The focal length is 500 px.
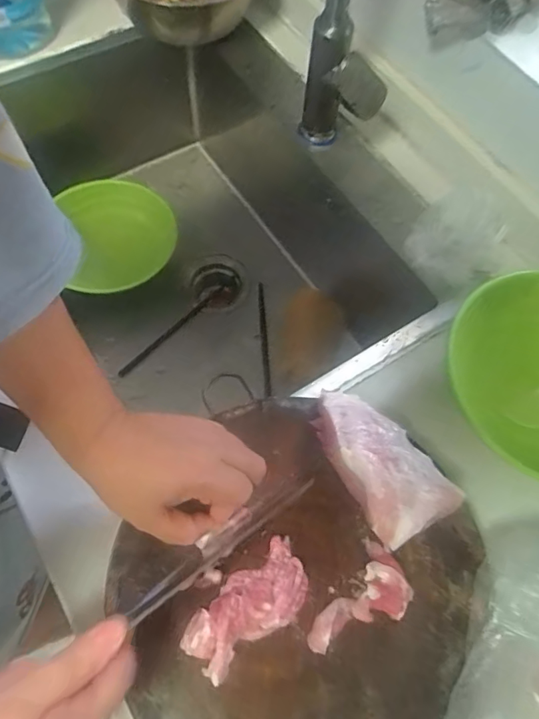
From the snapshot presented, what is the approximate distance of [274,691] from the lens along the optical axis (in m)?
0.350

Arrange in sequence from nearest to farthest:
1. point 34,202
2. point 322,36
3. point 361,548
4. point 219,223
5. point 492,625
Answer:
point 34,202, point 492,625, point 361,548, point 322,36, point 219,223

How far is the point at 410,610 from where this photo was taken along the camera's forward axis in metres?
0.374

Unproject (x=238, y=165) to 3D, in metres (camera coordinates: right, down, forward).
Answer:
(-0.052, -0.328, 0.852)

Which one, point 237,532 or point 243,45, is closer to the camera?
point 237,532

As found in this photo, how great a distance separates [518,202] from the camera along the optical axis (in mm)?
535

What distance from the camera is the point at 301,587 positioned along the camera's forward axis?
373 millimetres

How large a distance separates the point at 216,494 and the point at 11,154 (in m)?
0.243

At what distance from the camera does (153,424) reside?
0.367 meters

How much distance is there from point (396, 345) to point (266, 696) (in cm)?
32.5

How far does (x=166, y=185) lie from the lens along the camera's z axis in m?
0.855

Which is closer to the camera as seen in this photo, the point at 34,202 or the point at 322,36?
the point at 34,202

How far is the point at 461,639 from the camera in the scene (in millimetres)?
366

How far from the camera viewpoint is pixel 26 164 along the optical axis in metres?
0.290

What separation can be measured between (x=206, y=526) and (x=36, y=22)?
2.333ft

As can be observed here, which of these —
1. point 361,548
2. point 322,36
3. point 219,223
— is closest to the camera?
point 361,548

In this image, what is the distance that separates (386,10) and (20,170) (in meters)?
0.495

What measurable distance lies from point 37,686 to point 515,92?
591 millimetres

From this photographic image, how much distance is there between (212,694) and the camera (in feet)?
1.139

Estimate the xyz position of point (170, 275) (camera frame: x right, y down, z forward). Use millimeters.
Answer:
(-159, -134, 808)

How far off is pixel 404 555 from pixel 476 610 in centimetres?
6.3

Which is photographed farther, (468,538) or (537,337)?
(537,337)

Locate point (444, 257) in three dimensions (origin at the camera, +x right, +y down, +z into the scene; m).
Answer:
(0.184, -0.107, 0.530)
